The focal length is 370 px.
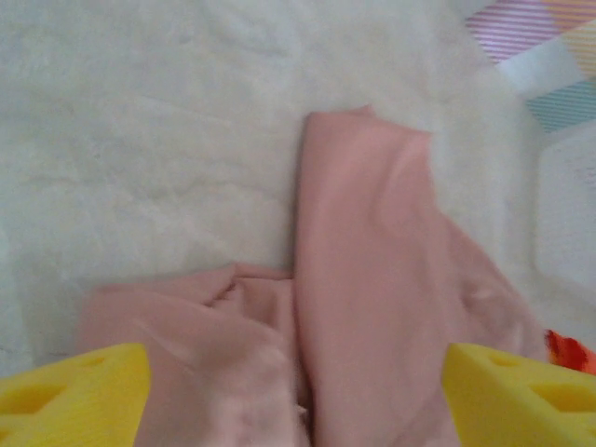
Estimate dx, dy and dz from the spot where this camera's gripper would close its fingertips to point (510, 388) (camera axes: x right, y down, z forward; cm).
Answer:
(4.0, -0.5, -2.6)

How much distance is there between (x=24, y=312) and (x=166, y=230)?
80 millimetres

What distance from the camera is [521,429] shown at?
0.209 feet

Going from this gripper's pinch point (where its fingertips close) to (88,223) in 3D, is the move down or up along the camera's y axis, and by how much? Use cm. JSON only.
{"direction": "up", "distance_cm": 3.6}

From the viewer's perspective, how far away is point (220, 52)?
10.06 inches

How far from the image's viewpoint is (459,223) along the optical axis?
410mm

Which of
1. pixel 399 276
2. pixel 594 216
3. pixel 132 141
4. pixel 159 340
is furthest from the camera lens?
pixel 594 216

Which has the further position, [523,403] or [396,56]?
[396,56]

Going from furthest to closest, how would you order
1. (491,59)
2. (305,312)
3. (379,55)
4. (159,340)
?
(491,59) > (379,55) > (305,312) > (159,340)

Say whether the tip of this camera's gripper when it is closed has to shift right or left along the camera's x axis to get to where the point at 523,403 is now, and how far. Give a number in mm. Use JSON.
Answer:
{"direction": "right", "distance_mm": 39}

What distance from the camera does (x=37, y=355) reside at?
0.178 meters

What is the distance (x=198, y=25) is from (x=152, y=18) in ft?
0.103

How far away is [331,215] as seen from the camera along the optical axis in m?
0.284

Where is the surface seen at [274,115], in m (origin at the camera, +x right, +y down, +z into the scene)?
(-0.014, -0.083, 0.277)

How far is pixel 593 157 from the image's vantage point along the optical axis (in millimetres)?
468

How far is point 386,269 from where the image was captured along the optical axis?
1.014 feet

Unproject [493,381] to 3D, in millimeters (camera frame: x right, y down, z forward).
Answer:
(40, 31, 72)

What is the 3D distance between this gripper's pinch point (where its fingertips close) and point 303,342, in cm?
15.5

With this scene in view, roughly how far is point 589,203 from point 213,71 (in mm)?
480

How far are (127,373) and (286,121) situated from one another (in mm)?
233

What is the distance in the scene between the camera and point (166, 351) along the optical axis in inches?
7.12

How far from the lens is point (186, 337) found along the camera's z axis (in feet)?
0.616

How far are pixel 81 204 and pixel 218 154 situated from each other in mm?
89

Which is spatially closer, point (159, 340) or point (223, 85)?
point (159, 340)

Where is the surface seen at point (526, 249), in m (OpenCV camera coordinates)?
(0.324, 0.034, 0.502)

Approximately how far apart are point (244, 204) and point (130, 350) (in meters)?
0.174

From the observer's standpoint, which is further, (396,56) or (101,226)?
(396,56)
